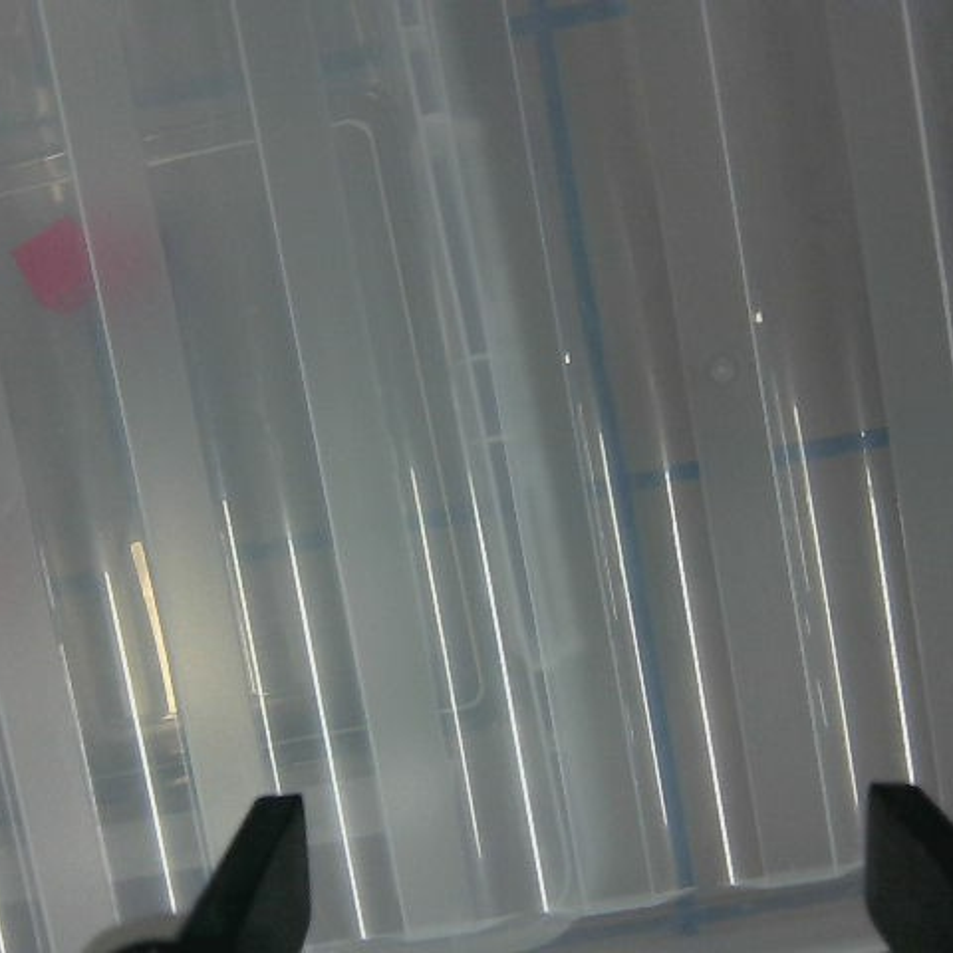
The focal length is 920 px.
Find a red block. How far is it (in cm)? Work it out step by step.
Location: (52, 259)
Endpoints: (41, 230), (80, 307)
Size in pixels = √((80 - 41)² + (307 - 230)²) = 86 px
Actual size ≈ 4.3 cm
Depth = focal length × actual size / size in pixels = 920 × 4.3 / 86 = 46.0 cm
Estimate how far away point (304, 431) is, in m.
0.477
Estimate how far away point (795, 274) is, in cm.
47.7
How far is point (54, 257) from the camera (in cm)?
47.0
